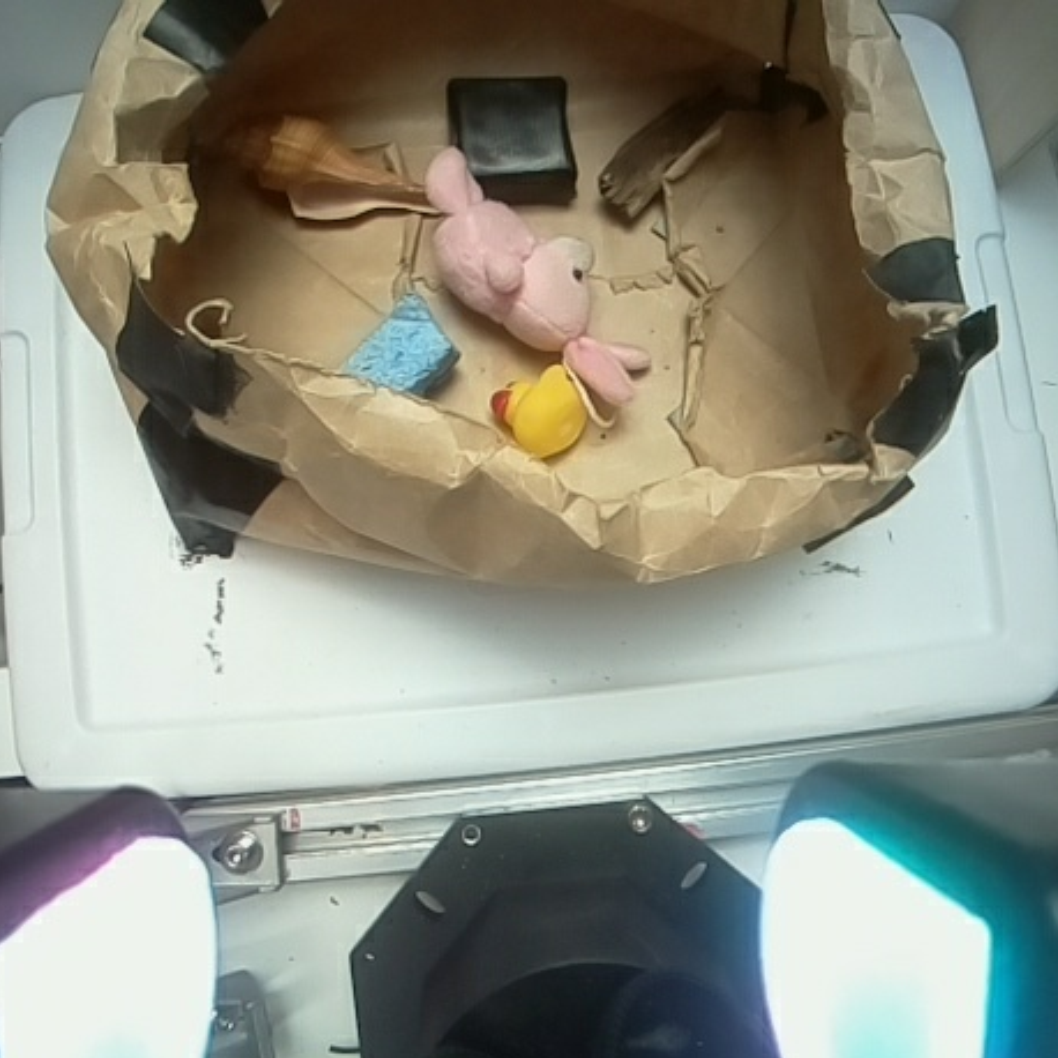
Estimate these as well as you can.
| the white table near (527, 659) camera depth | 29.0 cm |
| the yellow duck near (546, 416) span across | 2.8 cm |
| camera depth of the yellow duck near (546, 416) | 28.1 cm |
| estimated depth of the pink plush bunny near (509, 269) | 26.8 cm |
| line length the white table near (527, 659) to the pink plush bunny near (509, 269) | 14.2 cm |
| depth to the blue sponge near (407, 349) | 27.7 cm |
